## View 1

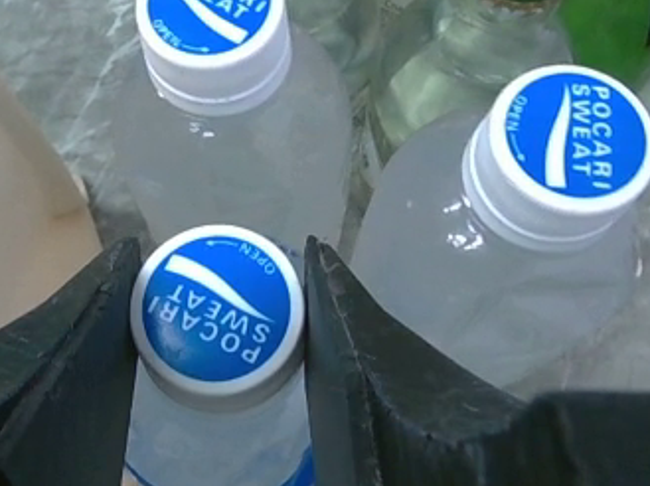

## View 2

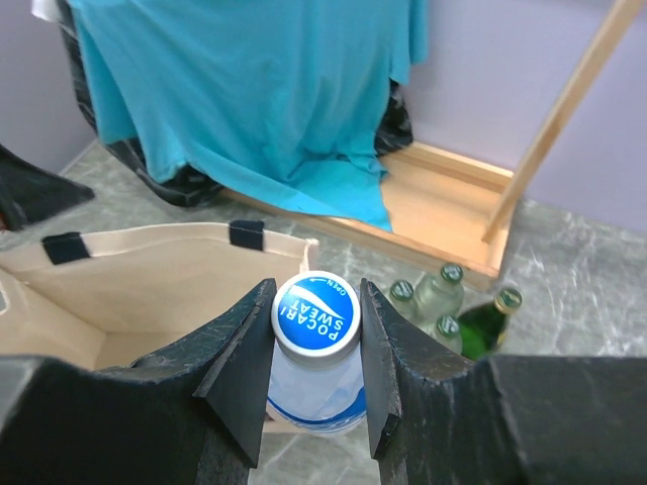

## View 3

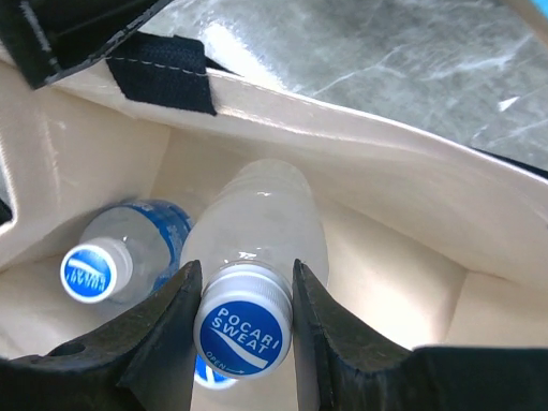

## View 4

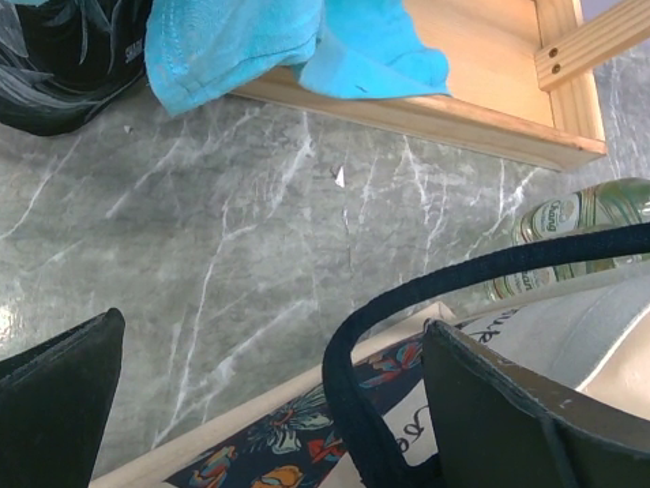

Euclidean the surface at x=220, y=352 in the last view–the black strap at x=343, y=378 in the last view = 16cm
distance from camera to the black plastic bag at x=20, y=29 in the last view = 21cm
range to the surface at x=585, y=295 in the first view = 18cm
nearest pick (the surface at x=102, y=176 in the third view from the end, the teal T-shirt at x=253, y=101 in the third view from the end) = The teal T-shirt at x=253, y=101 in the third view from the end
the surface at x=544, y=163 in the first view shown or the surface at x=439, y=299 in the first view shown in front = The surface at x=544, y=163 in the first view shown
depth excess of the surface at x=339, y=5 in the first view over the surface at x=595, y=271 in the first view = 7cm
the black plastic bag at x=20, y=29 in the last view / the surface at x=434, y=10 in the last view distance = 46cm
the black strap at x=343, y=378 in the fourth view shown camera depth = 23cm
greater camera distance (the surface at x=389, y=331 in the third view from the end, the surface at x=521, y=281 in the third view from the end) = The surface at x=521, y=281 in the third view from the end
